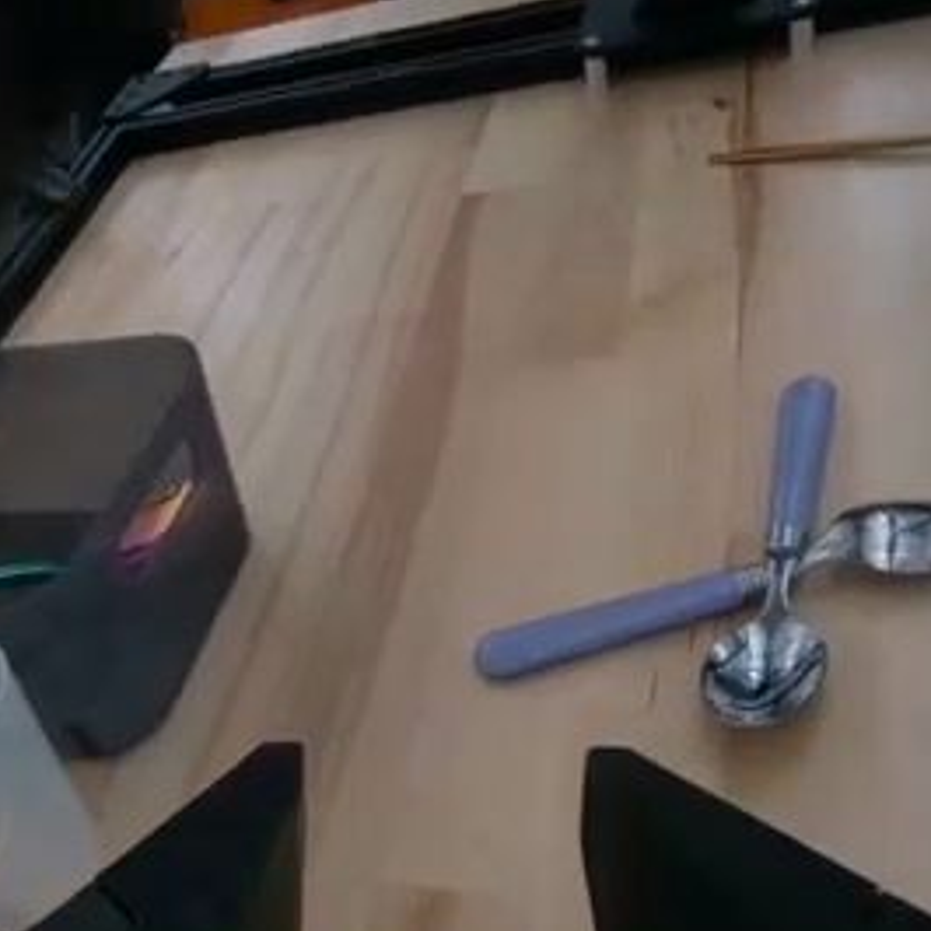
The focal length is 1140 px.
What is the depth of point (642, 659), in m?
0.35
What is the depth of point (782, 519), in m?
0.37
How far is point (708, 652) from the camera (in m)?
0.35
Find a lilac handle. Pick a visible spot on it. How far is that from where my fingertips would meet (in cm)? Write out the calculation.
Where the fingertips would meet: pixel (462, 811), depth ≈ 11.0 cm
Lilac handle: pixel (603, 624), depth ≈ 36.4 cm
Ahead = object depth - fingertip depth = 36.4 - 11.0 = 25.4 cm
Right of the fingertips ≈ 6.9 cm
Down from the fingertips ≈ -1.5 cm
Straight-line distance = sqrt(ahead^2 + right^2 + down^2) = sqrt(25.4^2 + 6.9^2 + (-1.5)^2) = 26.4 cm
